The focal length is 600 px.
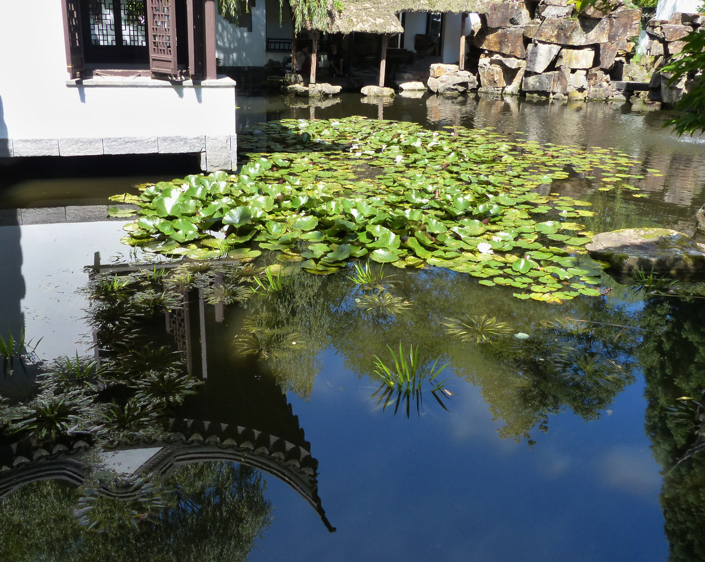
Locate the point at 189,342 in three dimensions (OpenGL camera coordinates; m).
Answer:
(-0.97, -0.37, -3.60)

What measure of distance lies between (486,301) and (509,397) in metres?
1.10

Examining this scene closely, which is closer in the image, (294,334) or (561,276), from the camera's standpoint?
(294,334)

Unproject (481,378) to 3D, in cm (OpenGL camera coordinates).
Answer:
(71, -54, -332)

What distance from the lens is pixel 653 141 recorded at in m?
10.7

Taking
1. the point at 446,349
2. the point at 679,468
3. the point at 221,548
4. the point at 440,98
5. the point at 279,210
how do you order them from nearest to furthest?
1. the point at 221,548
2. the point at 679,468
3. the point at 446,349
4. the point at 279,210
5. the point at 440,98

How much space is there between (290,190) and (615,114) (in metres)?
11.1

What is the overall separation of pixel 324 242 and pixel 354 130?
5.57 metres

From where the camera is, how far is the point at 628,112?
14.8 metres

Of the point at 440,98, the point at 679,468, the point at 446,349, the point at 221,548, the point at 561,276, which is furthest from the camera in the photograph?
the point at 440,98

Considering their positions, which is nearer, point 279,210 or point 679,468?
point 679,468

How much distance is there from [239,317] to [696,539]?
271 cm

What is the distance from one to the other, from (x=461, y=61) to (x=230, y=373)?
17.7m

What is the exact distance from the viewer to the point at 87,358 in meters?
3.37

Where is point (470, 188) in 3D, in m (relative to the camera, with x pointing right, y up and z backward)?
(1.23, 0.96, -6.29)

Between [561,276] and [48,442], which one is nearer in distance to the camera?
[48,442]

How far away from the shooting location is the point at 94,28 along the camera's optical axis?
32.0 ft

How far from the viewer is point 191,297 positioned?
4113 mm

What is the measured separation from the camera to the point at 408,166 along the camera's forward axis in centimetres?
763

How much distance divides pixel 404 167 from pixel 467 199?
2039 millimetres

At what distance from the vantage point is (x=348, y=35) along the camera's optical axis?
789 inches

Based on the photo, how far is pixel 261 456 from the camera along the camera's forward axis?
2514mm

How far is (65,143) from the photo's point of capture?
6484 mm
